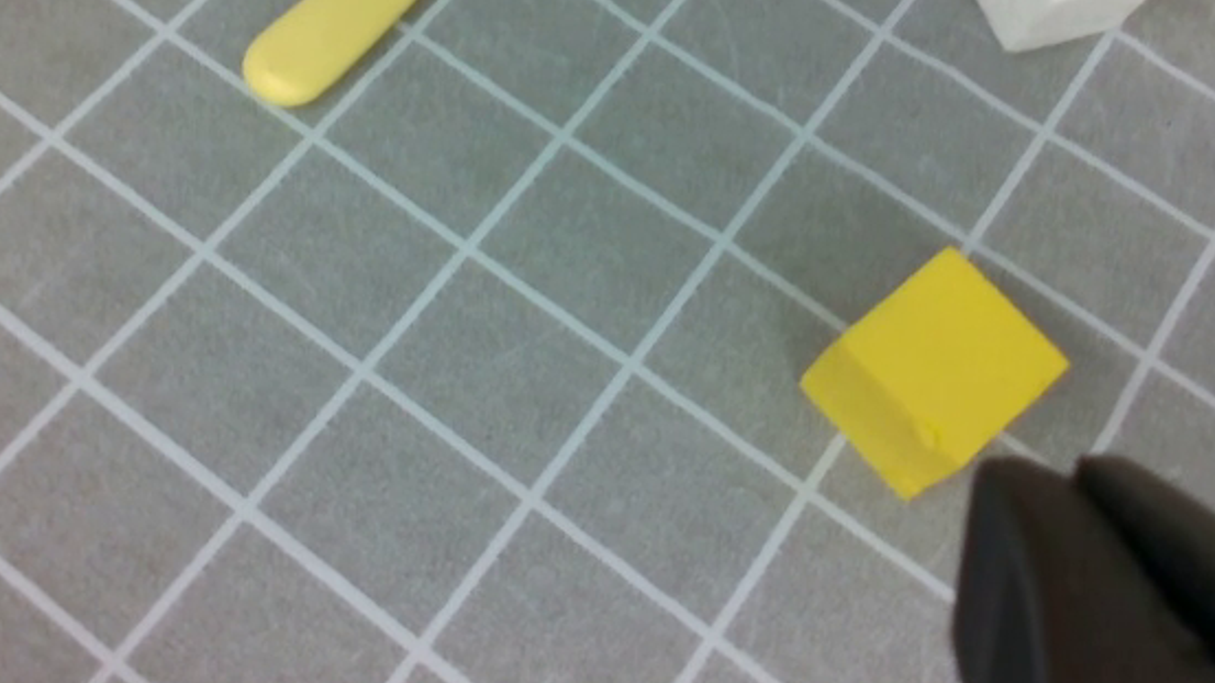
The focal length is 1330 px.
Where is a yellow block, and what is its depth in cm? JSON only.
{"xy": [932, 365], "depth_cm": 30.3}
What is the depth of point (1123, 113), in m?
0.383
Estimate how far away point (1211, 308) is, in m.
0.359
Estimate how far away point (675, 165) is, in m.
0.363
